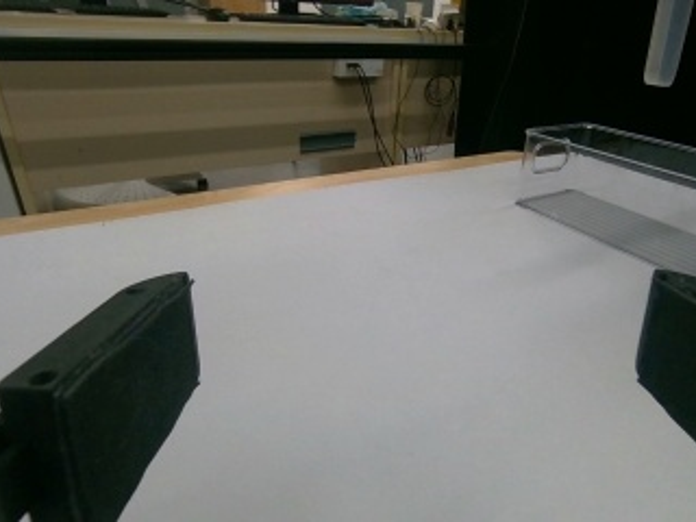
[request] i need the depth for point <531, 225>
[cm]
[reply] 42 cm
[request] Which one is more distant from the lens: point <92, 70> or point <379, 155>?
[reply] point <379, 155>
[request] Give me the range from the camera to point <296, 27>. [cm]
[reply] 132 cm
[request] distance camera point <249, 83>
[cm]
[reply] 140 cm
